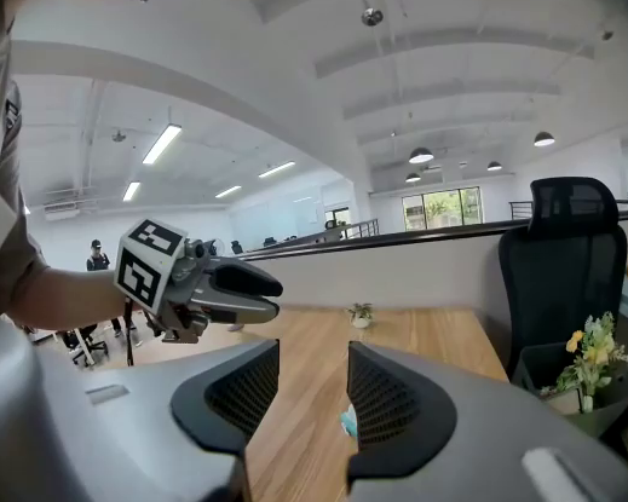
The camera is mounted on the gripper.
Prompt: What depth would a depth sensor at the camera report for the pouch at <346, 421> in m?
Response: 0.26 m

Prompt: Say the depth of the point at <393, 126>. (Unit: m)
Response: 4.12 m

Prompt: Report the depth value at the point at <174, 108>. (Unit: m)
Response: 2.24 m

Prompt: Distance, the point at <393, 126> to the pouch at <346, 421> in m?
Response: 5.71 m

Prompt: Let me know the depth of the point at <366, 278>. (Unit: m)
Response: 0.67 m

Prompt: How far back from the lens is the point at <375, 96> in m?
Response: 3.09 m

